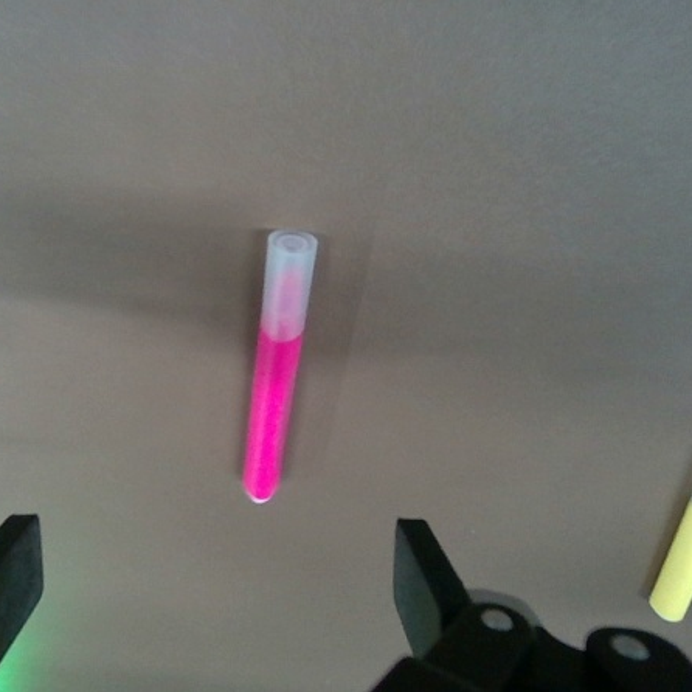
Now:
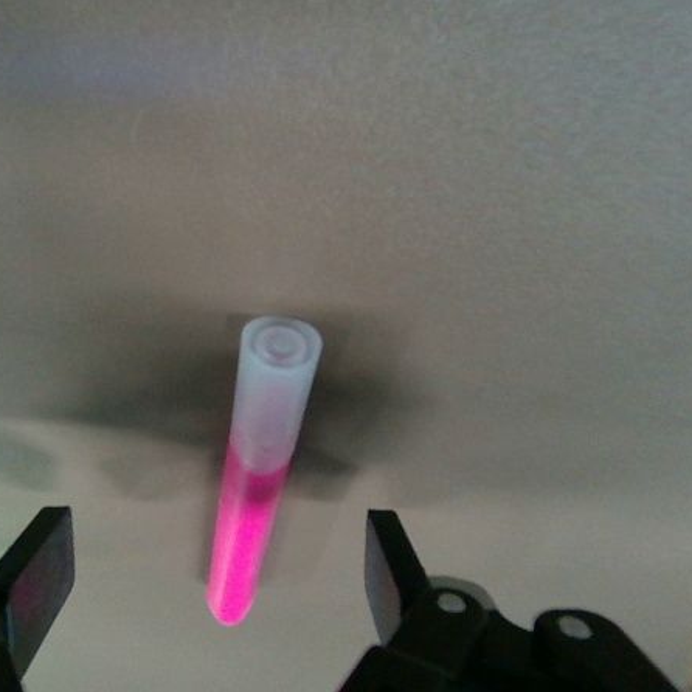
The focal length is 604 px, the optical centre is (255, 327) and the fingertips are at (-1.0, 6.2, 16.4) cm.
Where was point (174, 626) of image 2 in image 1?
[211, 510]
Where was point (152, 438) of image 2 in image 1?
[176, 317]
